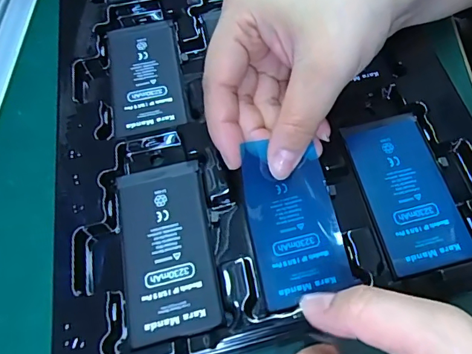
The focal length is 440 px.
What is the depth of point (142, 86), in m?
0.274
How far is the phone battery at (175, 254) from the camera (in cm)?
21.9
